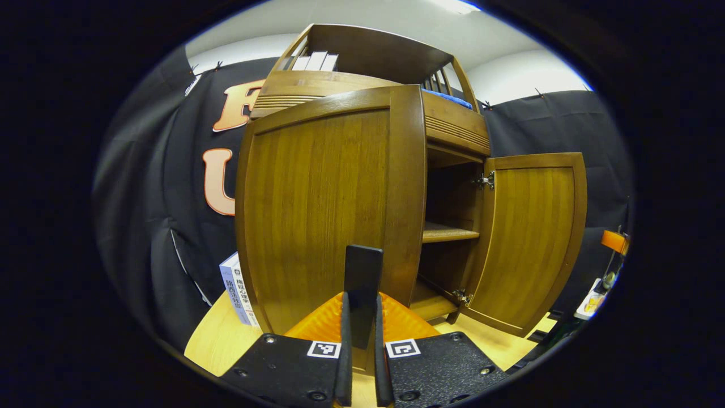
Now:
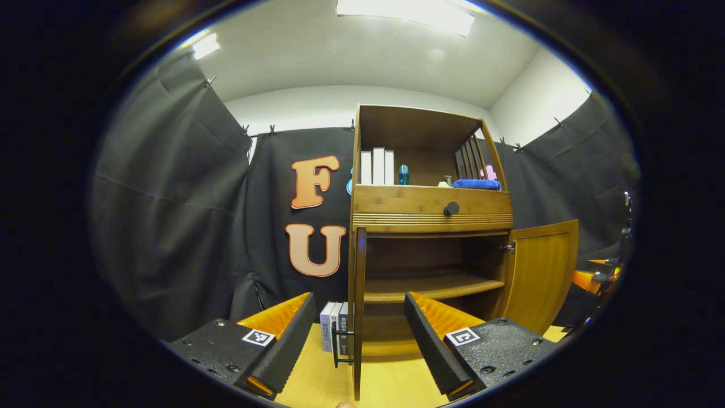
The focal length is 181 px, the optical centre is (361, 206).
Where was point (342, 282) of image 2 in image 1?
hidden
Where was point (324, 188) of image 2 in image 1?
[252, 109]
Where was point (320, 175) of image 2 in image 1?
[252, 95]
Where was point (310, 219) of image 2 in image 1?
[231, 141]
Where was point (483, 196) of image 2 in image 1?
[452, 106]
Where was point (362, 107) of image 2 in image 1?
[315, 26]
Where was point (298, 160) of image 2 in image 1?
[233, 85]
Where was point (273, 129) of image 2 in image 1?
[219, 64]
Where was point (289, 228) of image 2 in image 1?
[206, 155]
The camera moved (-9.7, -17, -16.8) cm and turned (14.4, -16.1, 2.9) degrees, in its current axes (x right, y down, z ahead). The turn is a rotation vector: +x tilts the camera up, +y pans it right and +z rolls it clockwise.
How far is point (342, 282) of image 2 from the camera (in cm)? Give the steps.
In image 1: hidden, so can't triangulate
Depth by eye ~ 83.7 cm
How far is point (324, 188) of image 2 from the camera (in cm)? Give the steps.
In image 1: (252, 109)
Lens distortion: too large to triangulate
Depth by eye ~ 91.2 cm
